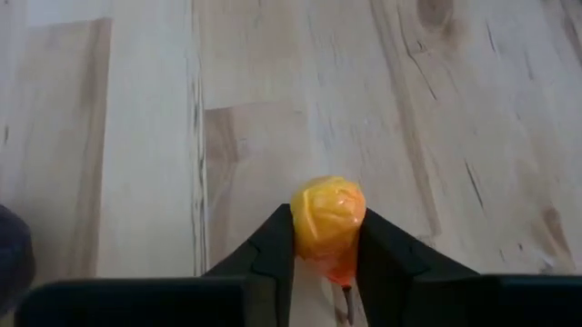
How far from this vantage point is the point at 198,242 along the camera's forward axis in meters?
0.113

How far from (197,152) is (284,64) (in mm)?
54

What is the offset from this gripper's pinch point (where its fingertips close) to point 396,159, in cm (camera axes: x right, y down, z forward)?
(2.9, -2.1, 0.8)

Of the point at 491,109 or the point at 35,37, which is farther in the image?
the point at 35,37

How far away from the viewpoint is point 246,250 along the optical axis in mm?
69

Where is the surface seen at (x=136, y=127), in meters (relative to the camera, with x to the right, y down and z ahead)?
(-0.069, -0.016, 0.127)

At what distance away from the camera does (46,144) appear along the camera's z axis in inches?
5.00

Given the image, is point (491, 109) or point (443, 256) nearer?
point (443, 256)

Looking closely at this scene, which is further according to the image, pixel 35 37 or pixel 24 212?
pixel 35 37

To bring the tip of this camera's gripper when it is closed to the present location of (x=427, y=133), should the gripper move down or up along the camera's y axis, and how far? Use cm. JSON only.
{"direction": "up", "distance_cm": 3.1}

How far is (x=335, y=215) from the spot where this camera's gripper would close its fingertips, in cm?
2.2

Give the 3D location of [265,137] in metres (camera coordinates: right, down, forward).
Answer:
(-0.013, -0.011, 0.123)

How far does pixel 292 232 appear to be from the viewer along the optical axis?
8.4cm

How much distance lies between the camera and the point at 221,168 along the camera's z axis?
0.395 ft

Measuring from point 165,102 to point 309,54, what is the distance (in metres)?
0.067

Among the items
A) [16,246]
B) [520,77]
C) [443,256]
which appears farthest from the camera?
[520,77]

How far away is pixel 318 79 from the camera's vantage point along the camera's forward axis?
129mm

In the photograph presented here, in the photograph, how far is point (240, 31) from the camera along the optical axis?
0.450 feet

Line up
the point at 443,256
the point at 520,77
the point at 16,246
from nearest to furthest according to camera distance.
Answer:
the point at 443,256 < the point at 16,246 < the point at 520,77

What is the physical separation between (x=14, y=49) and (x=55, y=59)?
23mm

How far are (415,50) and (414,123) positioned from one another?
1.39 inches

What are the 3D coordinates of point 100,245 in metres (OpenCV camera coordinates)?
(-0.077, 0.032, 0.115)

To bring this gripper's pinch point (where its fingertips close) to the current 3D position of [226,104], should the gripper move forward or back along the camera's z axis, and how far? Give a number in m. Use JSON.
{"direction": "forward", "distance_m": 0.018}

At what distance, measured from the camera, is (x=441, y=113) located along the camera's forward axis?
0.122 metres

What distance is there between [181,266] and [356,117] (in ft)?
0.298

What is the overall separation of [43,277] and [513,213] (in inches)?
7.13

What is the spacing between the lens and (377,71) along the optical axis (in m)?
0.128
